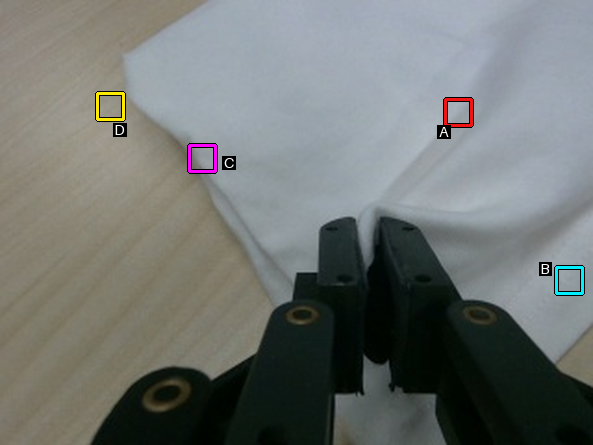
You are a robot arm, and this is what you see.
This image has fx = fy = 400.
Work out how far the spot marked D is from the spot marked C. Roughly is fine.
around 6 centimetres
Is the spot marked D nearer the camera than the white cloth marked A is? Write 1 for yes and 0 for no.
0
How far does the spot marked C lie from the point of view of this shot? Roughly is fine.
around 14 centimetres
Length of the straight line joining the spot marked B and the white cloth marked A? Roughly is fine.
around 7 centimetres
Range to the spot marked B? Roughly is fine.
around 9 centimetres
